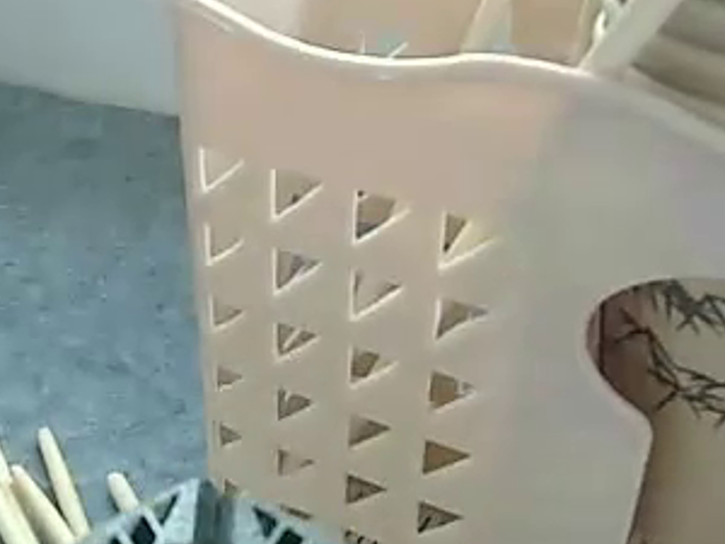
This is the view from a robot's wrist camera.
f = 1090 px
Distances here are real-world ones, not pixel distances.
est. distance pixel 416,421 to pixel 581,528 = 34 millimeters
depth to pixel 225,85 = 180 millimeters
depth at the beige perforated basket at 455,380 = 192 millimeters
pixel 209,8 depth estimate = 174 millimeters
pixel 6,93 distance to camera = 534 millimeters
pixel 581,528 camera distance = 194 millimeters
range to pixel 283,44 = 170 millimeters
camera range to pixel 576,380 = 178 millimeters
